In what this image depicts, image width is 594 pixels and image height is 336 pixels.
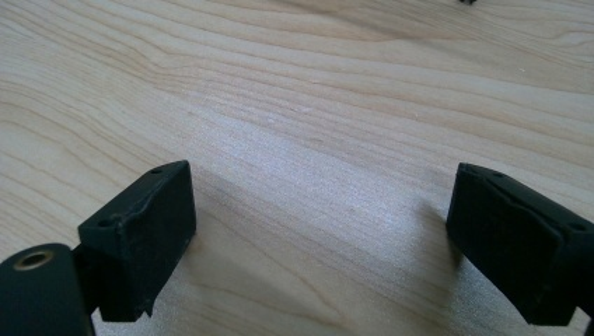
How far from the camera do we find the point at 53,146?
0.113 meters

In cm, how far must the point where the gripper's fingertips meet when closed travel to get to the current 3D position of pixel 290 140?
2.0

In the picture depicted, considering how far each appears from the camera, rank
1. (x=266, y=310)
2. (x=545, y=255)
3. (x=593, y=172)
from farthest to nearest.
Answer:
(x=593, y=172) → (x=266, y=310) → (x=545, y=255)

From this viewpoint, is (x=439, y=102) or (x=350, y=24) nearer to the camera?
(x=439, y=102)

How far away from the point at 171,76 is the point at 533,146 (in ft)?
0.478

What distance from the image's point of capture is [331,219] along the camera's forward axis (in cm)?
10.1

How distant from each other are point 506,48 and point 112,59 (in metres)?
0.176

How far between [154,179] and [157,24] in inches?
4.01

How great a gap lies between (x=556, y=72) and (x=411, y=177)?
0.087 metres

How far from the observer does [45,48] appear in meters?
0.136

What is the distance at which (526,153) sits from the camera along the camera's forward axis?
0.112 meters

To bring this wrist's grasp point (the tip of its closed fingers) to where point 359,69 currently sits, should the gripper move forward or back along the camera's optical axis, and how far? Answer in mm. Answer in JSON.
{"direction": "forward", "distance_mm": 18}

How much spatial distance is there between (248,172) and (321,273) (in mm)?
42

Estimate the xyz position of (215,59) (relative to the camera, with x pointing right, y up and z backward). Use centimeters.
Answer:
(-3.6, 4.7, -13.3)

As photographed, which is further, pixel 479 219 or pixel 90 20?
pixel 90 20

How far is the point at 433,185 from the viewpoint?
0.348ft

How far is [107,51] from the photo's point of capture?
0.443ft

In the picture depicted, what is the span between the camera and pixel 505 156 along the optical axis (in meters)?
0.112

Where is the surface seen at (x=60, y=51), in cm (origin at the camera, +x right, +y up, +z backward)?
(-10.5, 5.2, -13.5)

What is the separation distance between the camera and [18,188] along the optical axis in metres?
0.105

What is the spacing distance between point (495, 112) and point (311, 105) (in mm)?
73

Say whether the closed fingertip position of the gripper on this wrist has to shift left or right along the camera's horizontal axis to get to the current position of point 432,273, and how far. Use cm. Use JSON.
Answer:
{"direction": "right", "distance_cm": 3.3}

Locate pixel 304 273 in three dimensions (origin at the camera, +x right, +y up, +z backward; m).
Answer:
(0.003, -0.032, -0.093)

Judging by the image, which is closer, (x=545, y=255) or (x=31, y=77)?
(x=545, y=255)

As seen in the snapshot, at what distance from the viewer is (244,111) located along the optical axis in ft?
0.394

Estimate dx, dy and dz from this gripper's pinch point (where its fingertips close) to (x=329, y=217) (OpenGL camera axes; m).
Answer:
(0.002, -0.010, 0.011)

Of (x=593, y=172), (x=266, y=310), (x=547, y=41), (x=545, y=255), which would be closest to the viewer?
(x=545, y=255)
